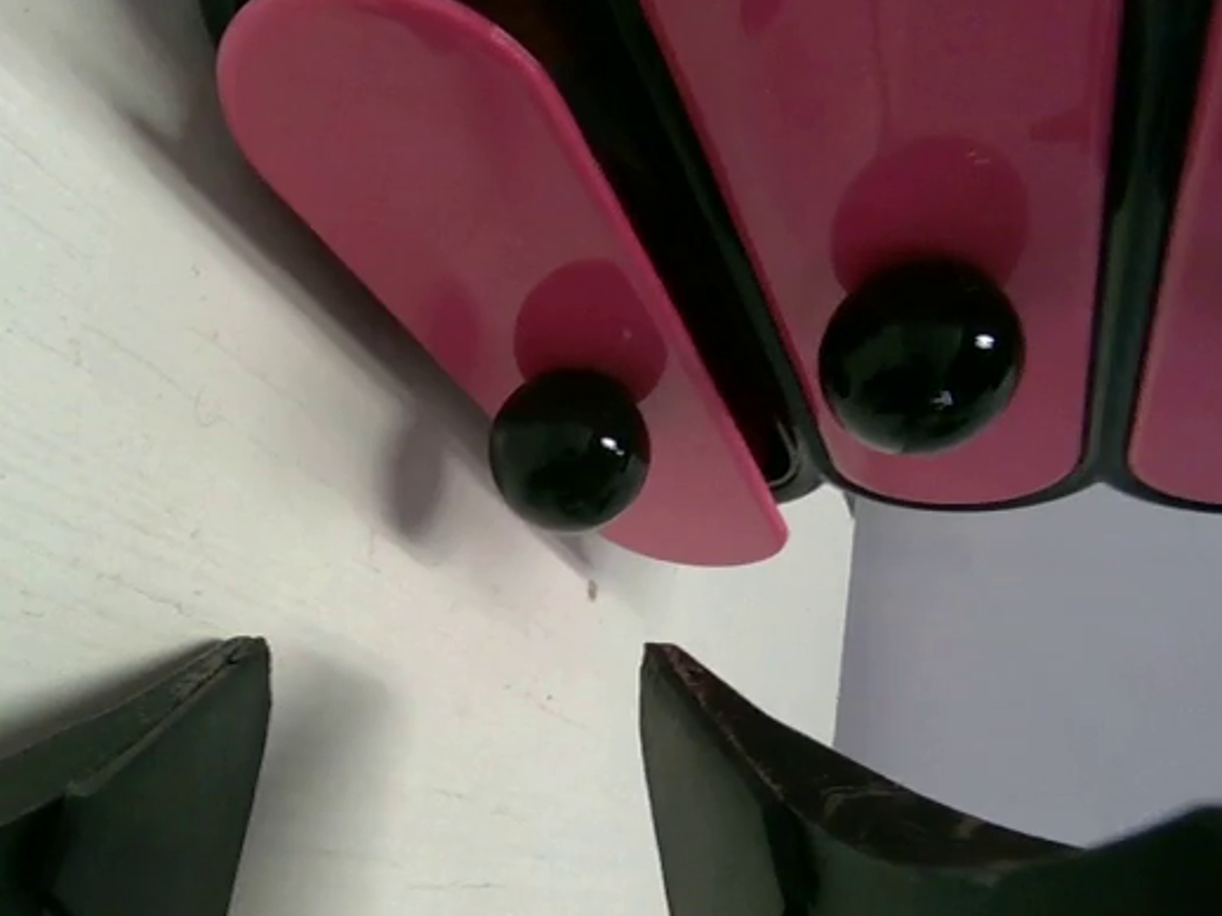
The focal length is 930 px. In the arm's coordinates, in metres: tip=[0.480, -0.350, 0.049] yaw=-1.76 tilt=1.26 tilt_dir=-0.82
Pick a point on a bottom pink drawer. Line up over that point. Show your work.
Bottom pink drawer: at (406, 196)
Going straight down, the gripper lands at: (297, 651)
Error right in the image ~ -0.014 m (measured parallel to the ground, though from here the point appears right of the landing spot)
Error up in the image ~ 0.071 m
Image right, in the arm's axes = (cos(yaw), sin(yaw)) = (cos(-1.76), sin(-1.76)) = (-0.188, -0.982)
Image up, in the arm's axes = (-sin(yaw), cos(yaw)) = (0.982, -0.188)
Move = error right * image right + error up * image up = -0.014 * (-0.188, -0.982) + 0.071 * (0.982, -0.188) = (0.072, 0.000) m
Goal = tip + move = (0.480, -0.350) + (0.072, 0.000) = (0.552, -0.350) m
Length of the move = sqrt(0.072**2 + 0.000**2) = 0.072 m
Lined up already (within 0.02 m)? 0.072 >= 0.02, so no
